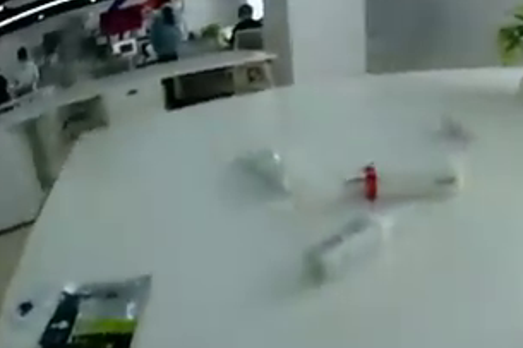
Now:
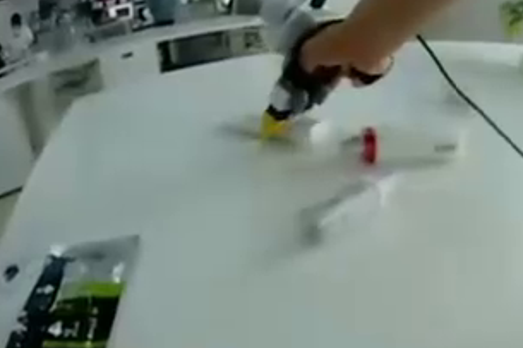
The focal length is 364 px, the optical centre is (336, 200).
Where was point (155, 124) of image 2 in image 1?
[162, 163]
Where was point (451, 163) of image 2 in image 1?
[452, 196]
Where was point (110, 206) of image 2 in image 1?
[121, 245]
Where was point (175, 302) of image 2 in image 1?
[187, 338]
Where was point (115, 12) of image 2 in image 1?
[119, 48]
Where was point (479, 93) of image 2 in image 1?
[477, 121]
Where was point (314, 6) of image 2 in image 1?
moved
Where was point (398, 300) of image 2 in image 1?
[402, 331]
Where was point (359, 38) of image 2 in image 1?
moved
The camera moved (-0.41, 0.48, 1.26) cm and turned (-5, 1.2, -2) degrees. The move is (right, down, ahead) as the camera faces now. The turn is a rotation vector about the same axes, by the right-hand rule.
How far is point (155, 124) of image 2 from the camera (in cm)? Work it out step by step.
In image 1: (162, 163)
Lens distortion: too large to triangulate
Depth ≈ 59.0 cm
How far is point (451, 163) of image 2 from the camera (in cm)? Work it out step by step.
In image 1: (452, 196)
Lens distortion: small
Corrected for the turn = (452, 196) rotated by (5, -1.2, 2) degrees = (445, 168)
Shift in x = 445 − 451 = -6 px, too small to triangulate
Depth ≈ 44.2 cm
